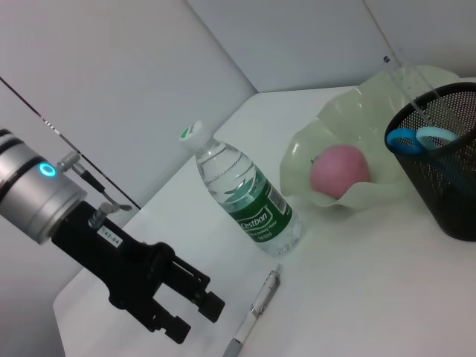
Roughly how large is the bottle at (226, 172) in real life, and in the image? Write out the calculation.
Physical size: about 18.1 cm
Edges: (186, 128), (293, 247)
Size in pixels = sqrt((293 - 186)^2 + (247 - 128)^2) = 160 px
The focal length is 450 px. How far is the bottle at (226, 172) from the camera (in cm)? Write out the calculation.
Distance from the camera = focal length * physical size / size in pixels = 450 * 18.1 / 160 = 50.9 cm
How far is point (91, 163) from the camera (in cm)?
89.8
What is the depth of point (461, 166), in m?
0.32
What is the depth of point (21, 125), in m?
0.83
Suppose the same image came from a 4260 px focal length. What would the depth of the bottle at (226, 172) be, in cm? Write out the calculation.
Distance from the camera = focal length * physical size / size in pixels = 4260 * 18.1 / 160 = 481.9 cm
